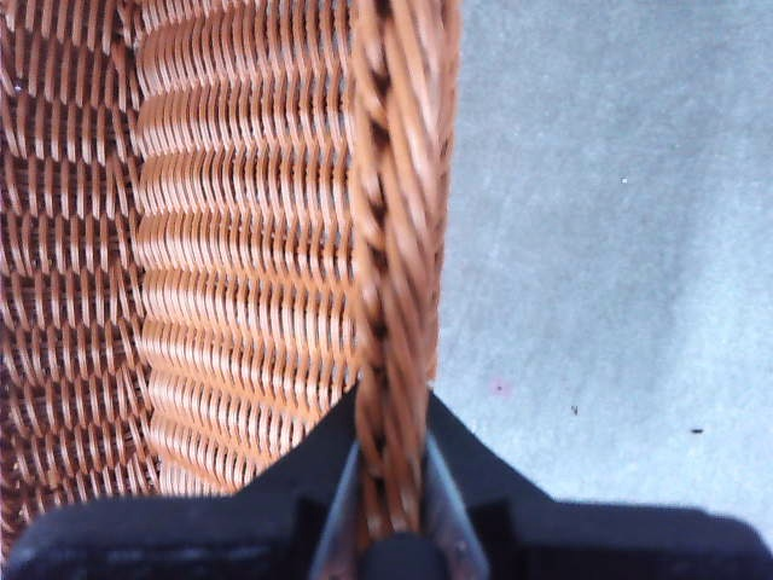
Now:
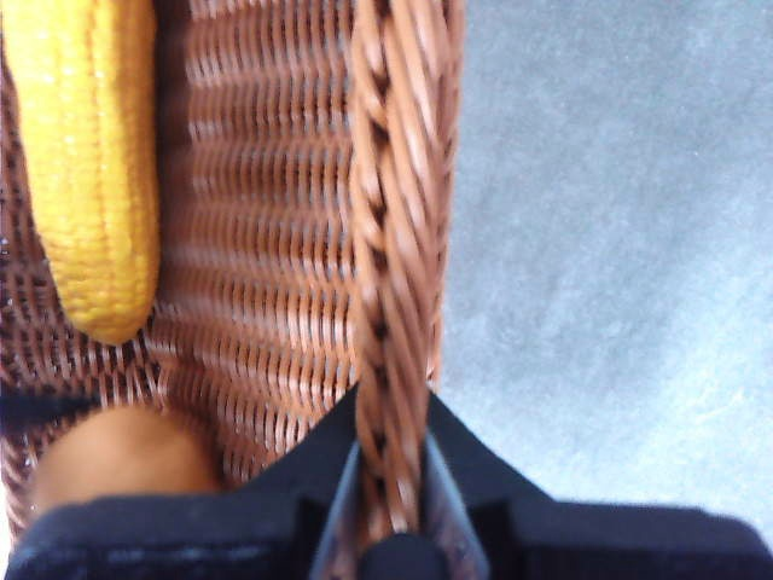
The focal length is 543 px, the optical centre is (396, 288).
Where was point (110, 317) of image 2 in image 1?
out of view
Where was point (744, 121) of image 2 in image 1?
hidden
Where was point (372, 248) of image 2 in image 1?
moved
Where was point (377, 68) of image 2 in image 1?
moved
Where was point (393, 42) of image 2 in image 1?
moved
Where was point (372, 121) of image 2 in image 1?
moved
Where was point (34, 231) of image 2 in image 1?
out of view
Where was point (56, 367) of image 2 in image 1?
out of view
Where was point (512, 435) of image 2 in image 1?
hidden
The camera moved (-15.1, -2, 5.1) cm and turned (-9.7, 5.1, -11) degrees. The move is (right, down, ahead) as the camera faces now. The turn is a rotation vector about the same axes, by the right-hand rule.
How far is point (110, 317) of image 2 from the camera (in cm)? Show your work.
In image 1: out of view, so can't triangulate
Depth: about 21.5 cm
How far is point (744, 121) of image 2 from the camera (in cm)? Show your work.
In image 1: hidden, so can't triangulate
Depth: about 22.8 cm
